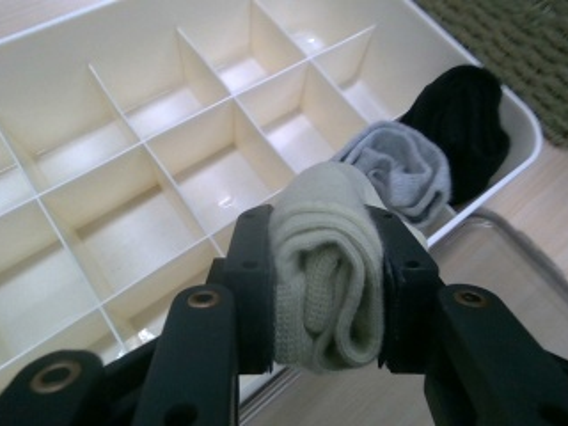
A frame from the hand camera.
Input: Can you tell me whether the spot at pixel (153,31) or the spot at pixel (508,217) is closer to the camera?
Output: the spot at pixel (153,31)
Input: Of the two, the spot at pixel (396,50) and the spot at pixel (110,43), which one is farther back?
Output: the spot at pixel (396,50)
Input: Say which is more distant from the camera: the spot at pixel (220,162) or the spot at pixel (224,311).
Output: the spot at pixel (220,162)
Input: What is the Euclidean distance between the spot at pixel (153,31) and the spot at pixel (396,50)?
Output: approx. 15.5 centimeters
